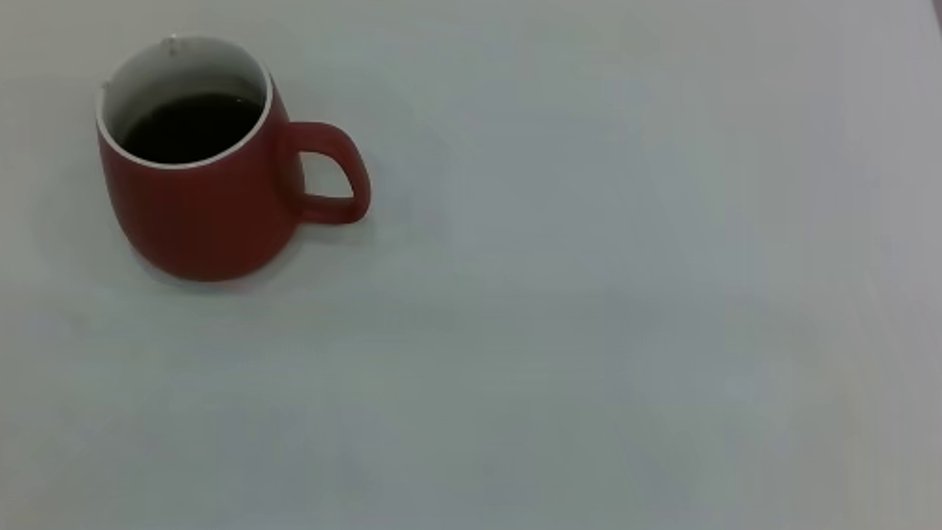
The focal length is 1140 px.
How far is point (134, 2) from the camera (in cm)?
64.7
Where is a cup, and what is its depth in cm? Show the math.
Location: (204, 196)
Edge pixels: (165, 40), (274, 257)
Size in the image = sqrt((274 - 165)^2 + (257 - 40)^2) = 243 px
True size: about 11.3 cm
Distance = focal length * true size / size in the image = 1140 * 11.3 / 243 = 53.0 cm
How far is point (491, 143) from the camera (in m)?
0.591
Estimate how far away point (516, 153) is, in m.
0.587
